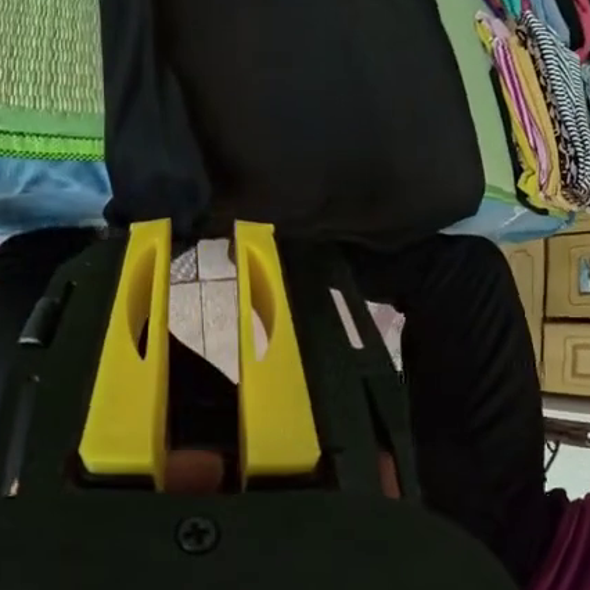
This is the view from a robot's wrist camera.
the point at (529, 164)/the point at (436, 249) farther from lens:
the point at (529, 164)
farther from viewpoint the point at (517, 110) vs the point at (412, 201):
the point at (517, 110)
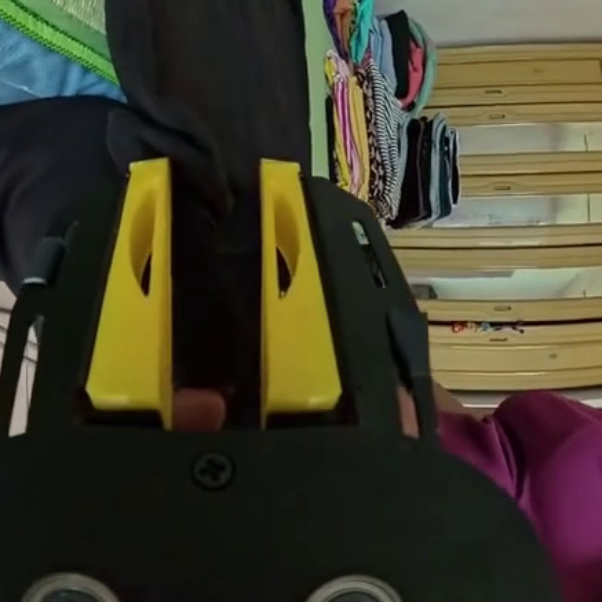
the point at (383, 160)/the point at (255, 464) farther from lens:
the point at (383, 160)
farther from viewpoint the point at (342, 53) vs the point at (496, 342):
the point at (496, 342)
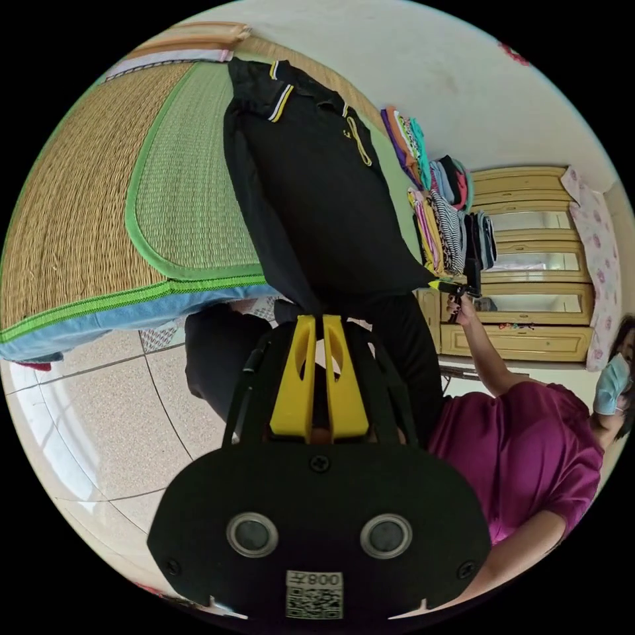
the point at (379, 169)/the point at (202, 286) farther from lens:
the point at (379, 169)
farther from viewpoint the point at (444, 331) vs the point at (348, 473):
the point at (444, 331)
